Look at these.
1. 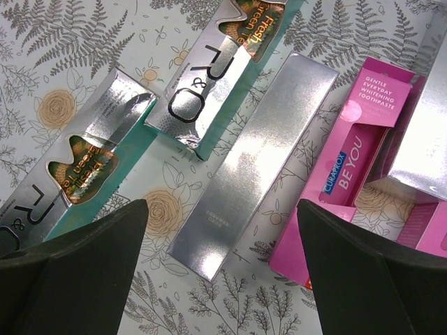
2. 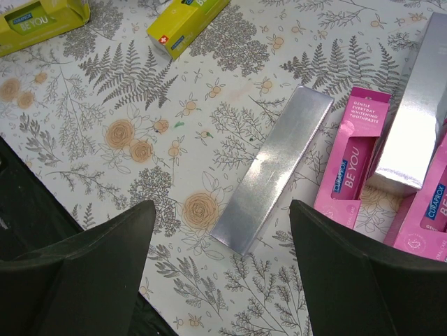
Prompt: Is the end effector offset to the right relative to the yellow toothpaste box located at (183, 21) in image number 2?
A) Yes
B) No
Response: A

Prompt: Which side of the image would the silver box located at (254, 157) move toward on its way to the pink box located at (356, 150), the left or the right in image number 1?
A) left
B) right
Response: B

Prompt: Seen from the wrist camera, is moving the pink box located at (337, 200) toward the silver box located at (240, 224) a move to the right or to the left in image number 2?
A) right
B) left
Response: B

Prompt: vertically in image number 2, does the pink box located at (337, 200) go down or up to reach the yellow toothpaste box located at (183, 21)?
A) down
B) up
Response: B

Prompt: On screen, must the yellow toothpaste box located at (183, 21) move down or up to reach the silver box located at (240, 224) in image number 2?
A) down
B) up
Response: A

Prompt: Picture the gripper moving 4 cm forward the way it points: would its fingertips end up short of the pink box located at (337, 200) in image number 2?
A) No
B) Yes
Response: B

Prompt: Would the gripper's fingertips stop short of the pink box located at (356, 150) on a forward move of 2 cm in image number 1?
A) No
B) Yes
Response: B

